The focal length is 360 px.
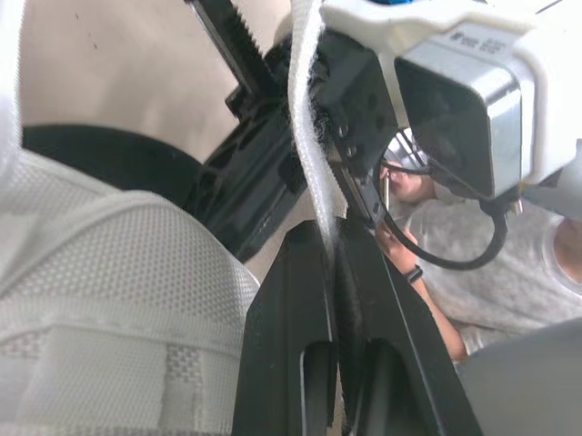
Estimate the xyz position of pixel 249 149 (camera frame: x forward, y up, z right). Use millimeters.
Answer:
(118, 22, -14)

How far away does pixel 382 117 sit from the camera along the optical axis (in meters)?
0.12

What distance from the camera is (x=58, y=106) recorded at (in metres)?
0.14

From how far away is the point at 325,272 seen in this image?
0.07 m

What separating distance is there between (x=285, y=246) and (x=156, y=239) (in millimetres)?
30

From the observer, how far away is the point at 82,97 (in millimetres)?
152

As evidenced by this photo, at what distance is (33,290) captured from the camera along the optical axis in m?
0.07

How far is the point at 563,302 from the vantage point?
29.41 inches

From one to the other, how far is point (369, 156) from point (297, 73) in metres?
0.04

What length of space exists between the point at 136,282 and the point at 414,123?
9.4 centimetres

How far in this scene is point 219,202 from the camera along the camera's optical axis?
0.373 feet

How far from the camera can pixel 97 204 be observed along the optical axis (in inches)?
3.15

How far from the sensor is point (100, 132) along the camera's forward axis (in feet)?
0.43

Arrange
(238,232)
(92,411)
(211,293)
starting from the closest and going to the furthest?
(92,411), (211,293), (238,232)

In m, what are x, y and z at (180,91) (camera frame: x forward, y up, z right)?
(0.202, 0.070, -0.064)

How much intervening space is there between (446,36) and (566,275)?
822 mm

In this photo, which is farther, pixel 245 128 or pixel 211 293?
pixel 245 128

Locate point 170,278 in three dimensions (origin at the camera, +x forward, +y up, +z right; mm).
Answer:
(81, -14, -28)

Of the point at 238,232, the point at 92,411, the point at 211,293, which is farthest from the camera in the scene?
the point at 238,232

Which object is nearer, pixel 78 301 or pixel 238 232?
pixel 78 301

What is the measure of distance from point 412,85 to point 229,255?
0.07 m

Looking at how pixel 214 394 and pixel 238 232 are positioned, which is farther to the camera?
pixel 238 232

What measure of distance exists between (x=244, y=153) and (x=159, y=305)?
5.8 cm
